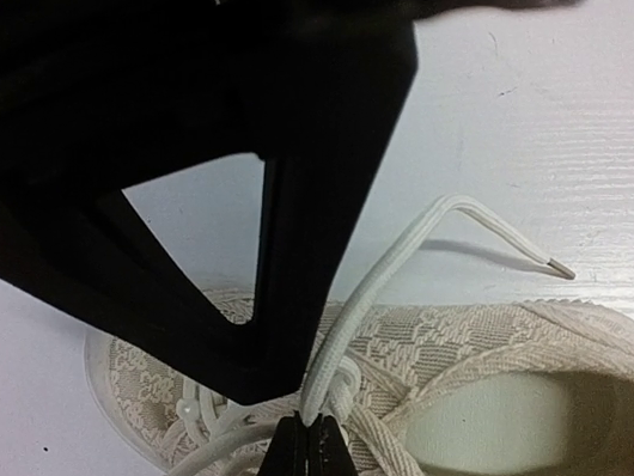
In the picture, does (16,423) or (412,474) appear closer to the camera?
(412,474)

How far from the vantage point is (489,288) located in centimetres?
15.8

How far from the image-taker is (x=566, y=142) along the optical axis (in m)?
0.157

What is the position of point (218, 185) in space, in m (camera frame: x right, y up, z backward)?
(-0.055, 0.029, -0.223)

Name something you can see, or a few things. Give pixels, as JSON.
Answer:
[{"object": "white lace", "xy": [388, 268]}]

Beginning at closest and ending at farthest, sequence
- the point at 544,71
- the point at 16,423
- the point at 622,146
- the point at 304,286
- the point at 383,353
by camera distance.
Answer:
the point at 304,286, the point at 383,353, the point at 622,146, the point at 544,71, the point at 16,423

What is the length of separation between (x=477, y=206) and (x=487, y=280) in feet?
0.107

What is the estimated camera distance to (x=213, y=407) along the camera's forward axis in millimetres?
130

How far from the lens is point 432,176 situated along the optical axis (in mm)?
178

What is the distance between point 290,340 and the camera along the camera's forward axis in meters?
0.076

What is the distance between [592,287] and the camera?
14.1 cm

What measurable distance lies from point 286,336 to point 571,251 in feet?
0.439

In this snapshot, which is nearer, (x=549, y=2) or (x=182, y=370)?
(x=182, y=370)

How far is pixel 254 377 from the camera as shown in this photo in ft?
0.263

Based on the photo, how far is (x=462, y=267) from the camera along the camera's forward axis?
0.165 m

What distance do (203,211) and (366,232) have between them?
0.095 metres

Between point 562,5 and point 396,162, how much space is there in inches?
5.27

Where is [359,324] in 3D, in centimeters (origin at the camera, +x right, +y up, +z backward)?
(1.2, -2.5, -11.5)
